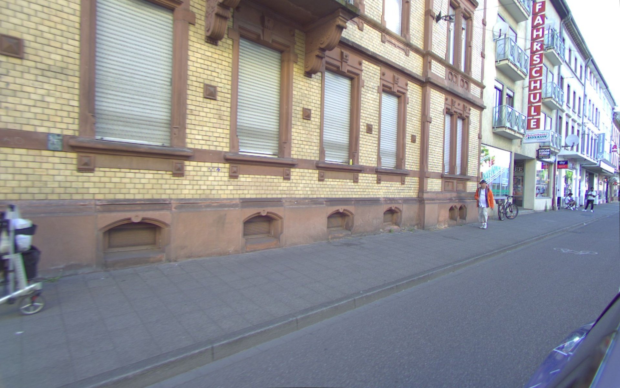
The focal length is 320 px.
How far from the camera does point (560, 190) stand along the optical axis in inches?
919

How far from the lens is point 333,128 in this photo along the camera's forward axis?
7803 mm

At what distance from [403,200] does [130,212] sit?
728cm

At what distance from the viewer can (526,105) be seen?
57.5 feet

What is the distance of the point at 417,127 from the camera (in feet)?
32.9

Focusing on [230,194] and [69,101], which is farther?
[230,194]

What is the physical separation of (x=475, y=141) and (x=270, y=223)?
9968 millimetres

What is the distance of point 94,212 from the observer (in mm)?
4321

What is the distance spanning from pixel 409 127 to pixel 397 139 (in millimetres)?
559

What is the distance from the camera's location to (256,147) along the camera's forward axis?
6343 mm

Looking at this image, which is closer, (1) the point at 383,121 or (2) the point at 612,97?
(1) the point at 383,121

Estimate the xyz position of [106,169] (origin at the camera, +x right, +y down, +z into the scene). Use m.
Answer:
(-2.80, -0.28, 4.51)

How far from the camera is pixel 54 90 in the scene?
4069mm

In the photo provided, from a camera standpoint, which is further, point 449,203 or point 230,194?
point 449,203

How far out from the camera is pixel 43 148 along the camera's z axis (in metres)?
4.03

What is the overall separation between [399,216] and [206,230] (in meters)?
6.06

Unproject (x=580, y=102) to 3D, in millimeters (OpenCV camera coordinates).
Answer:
(23365, -7209, 27325)

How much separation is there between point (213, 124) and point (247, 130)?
818 millimetres

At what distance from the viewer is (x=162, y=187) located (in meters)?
5.03

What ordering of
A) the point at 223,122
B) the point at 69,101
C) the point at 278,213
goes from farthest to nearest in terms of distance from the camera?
1. the point at 278,213
2. the point at 223,122
3. the point at 69,101

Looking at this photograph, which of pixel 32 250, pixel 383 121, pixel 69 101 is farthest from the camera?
pixel 383 121

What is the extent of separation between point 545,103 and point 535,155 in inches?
137

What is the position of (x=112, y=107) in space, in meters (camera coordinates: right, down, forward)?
(-2.83, -1.16, 4.69)
